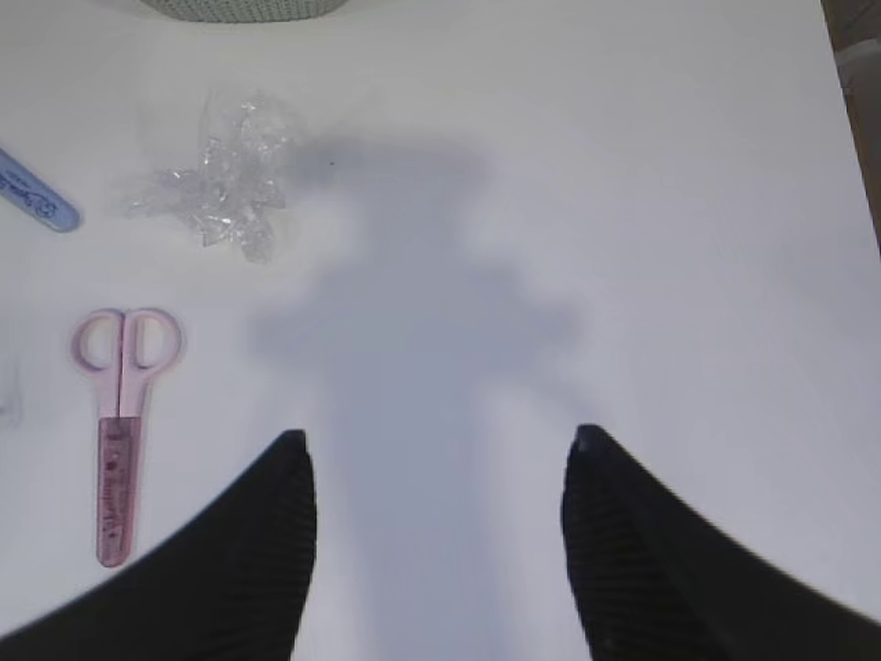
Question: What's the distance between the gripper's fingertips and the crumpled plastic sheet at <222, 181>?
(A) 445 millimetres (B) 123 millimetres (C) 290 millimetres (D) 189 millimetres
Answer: C

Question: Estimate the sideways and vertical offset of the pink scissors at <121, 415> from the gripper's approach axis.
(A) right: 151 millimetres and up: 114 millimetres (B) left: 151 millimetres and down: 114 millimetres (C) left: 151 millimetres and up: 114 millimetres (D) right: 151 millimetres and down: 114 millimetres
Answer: B

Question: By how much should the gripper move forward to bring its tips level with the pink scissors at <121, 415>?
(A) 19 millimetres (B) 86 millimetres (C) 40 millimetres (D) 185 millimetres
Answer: D

